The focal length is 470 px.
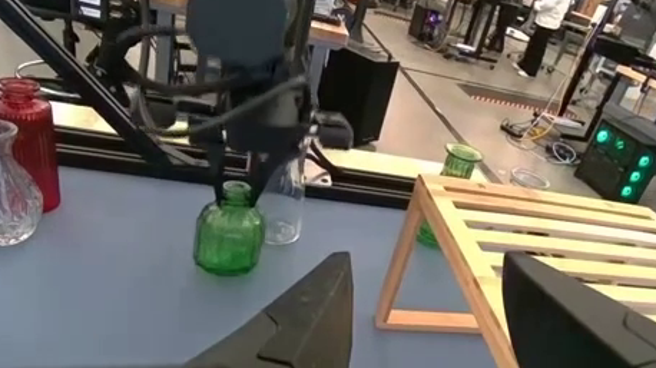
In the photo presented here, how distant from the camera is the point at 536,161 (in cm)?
328.9

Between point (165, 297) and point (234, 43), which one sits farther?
point (165, 297)

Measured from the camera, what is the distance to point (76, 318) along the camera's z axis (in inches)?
16.08

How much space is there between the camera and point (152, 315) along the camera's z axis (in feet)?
1.395

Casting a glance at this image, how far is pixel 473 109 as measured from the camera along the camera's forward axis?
412.0cm

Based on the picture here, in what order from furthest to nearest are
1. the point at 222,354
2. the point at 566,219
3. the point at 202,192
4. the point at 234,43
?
the point at 202,192 > the point at 566,219 > the point at 234,43 > the point at 222,354

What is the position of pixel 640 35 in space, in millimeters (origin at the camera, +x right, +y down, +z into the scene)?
(2363, -1130, 3299)

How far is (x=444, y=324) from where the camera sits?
0.468m

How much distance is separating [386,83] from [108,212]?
234.6 cm

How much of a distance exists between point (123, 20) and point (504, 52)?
13.313ft

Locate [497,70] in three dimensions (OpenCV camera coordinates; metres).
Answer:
(1.793, -1.195, 4.783)

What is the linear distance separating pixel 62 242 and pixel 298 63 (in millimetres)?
305

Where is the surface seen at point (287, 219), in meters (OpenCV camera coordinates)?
(-0.046, 0.042, 0.546)

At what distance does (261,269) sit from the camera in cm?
50.6

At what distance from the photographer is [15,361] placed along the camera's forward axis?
36.5 cm

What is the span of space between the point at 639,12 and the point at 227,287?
401.8cm

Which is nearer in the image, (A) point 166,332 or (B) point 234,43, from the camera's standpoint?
(B) point 234,43

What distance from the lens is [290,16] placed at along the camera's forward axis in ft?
1.053

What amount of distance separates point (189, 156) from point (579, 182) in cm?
316.0

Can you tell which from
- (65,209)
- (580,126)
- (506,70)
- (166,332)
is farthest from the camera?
(506,70)

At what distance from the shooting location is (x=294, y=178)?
53.0 cm

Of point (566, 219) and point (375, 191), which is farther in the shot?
point (375, 191)

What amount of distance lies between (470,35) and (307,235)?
488.1 cm
